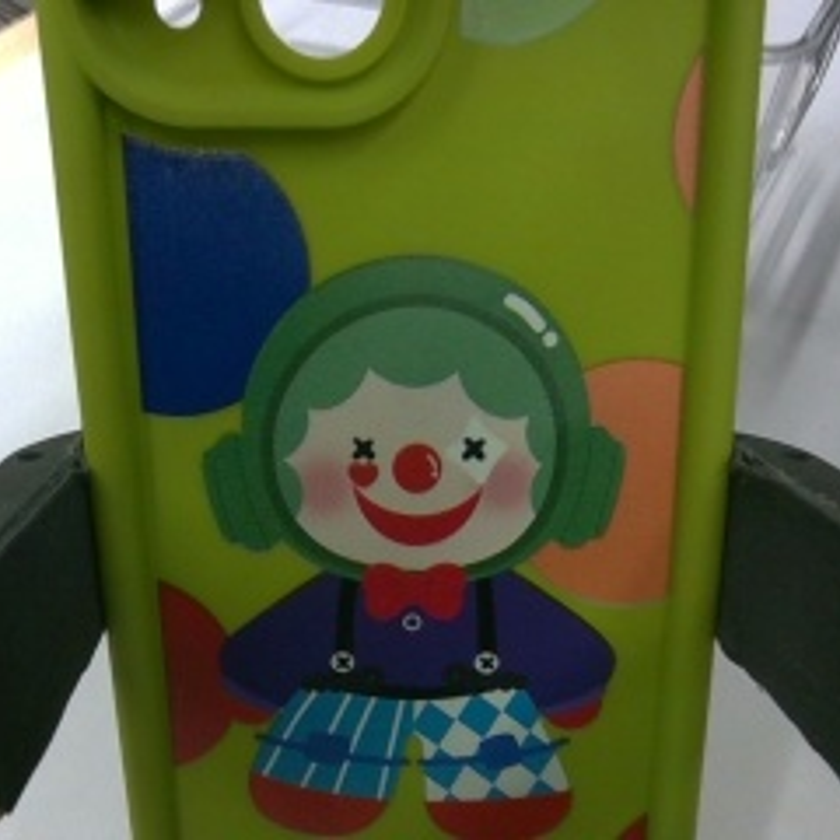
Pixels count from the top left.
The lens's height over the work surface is 0.166 metres.
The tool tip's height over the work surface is 0.075 metres.
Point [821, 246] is 0.000 metres above the work surface.
